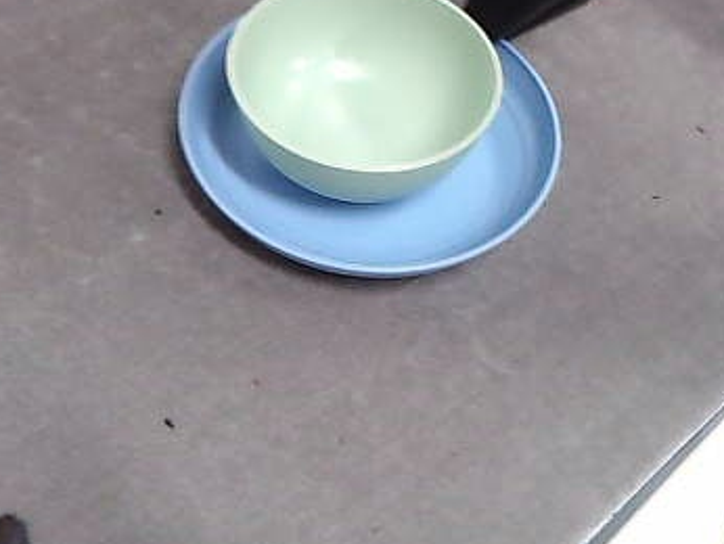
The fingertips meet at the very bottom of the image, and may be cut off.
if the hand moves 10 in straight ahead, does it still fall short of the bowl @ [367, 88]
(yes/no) Yes
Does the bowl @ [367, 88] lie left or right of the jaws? left
